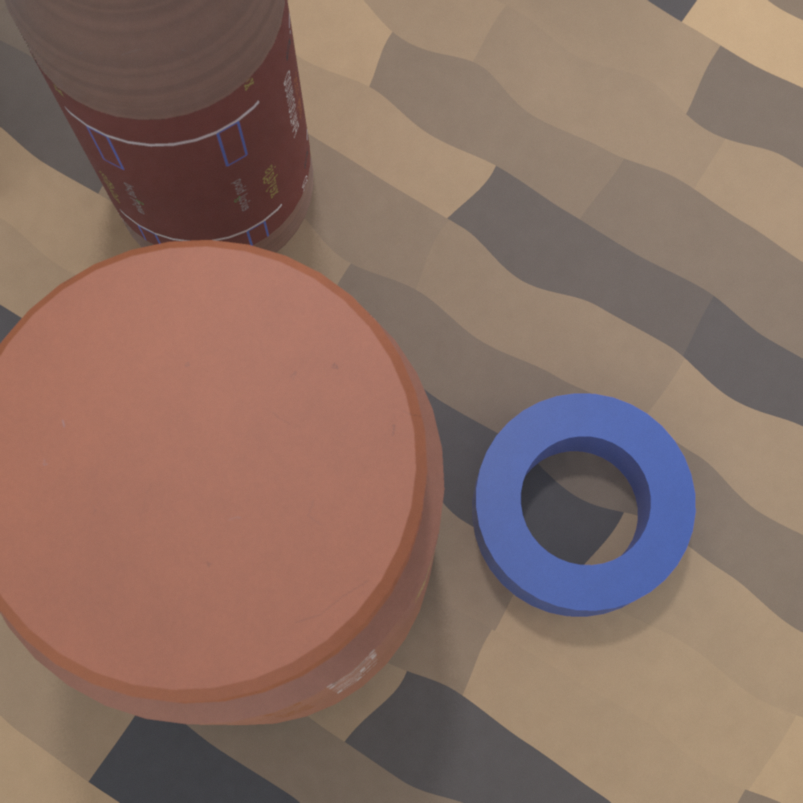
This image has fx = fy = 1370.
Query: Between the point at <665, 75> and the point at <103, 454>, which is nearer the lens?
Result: Looking at the point at <103, 454> and the point at <665, 75>, what sits nearer the lens is the point at <103, 454>.
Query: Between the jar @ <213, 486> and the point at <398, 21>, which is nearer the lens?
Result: Looking at the point at <398, 21> and the jar @ <213, 486>, what sits nearer the lens is the jar @ <213, 486>.
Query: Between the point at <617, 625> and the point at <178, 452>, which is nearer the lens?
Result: Looking at the point at <178, 452> and the point at <617, 625>, what sits nearer the lens is the point at <178, 452>.
